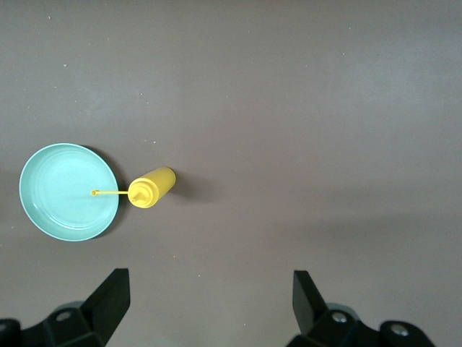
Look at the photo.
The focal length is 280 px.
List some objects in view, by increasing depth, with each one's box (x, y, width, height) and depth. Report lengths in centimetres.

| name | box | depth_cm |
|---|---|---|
| yellow squeeze bottle | [128, 167, 48, 41] | 41.7 |
| turquoise plate | [19, 143, 99, 98] | 56.5 |

